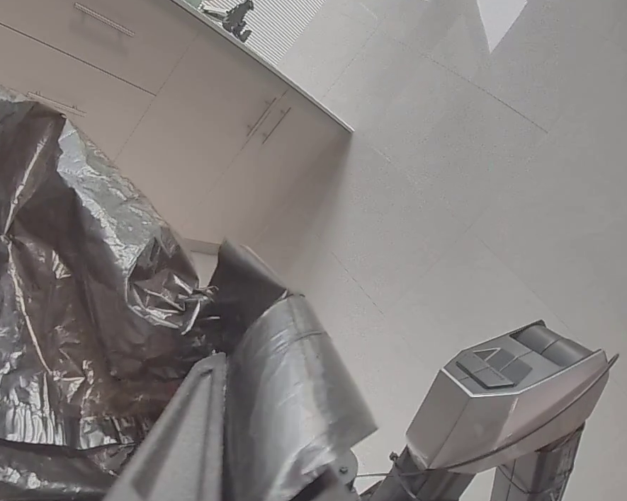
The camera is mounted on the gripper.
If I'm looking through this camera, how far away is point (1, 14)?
0.426 m.
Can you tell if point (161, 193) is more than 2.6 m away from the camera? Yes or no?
No.
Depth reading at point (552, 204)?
1.040 m.
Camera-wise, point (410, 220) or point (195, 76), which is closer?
Point (195, 76).
